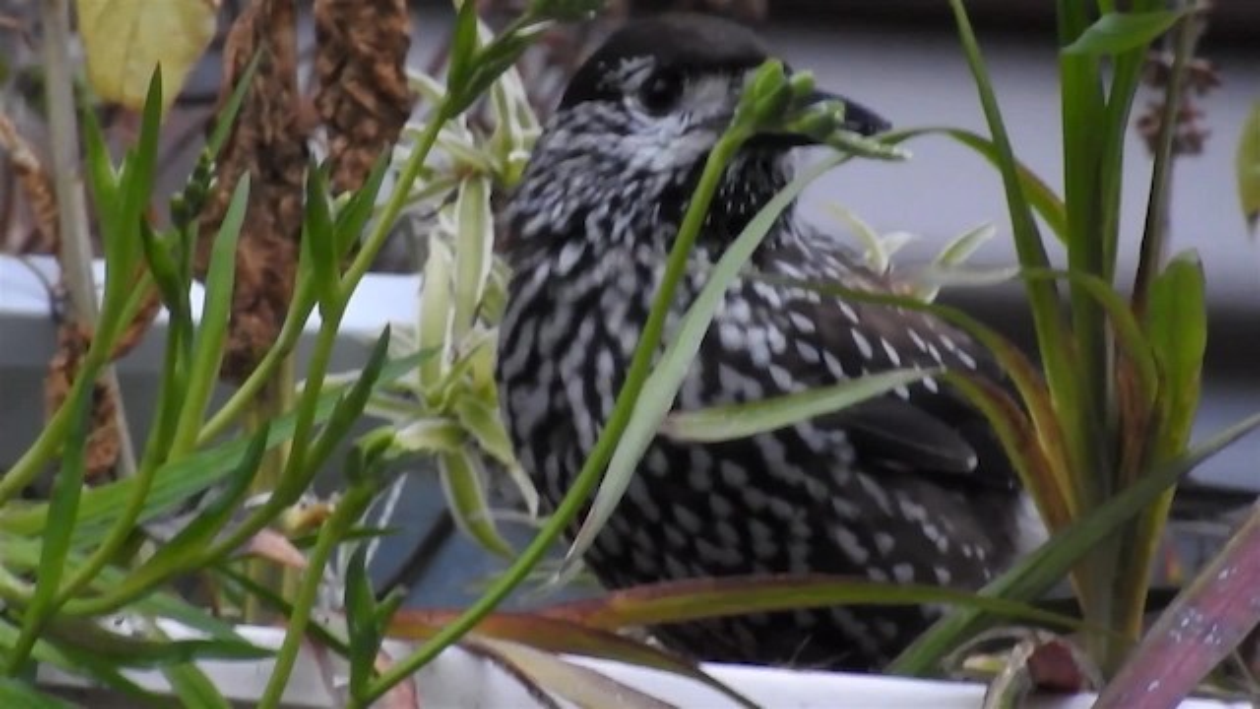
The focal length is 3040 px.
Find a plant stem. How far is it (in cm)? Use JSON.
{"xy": [325, 351], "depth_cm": 73.9}
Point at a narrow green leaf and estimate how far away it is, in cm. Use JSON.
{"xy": [774, 597], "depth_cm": 82.6}
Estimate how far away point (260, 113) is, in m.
1.00
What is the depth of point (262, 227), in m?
1.00
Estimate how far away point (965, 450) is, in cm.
116.2
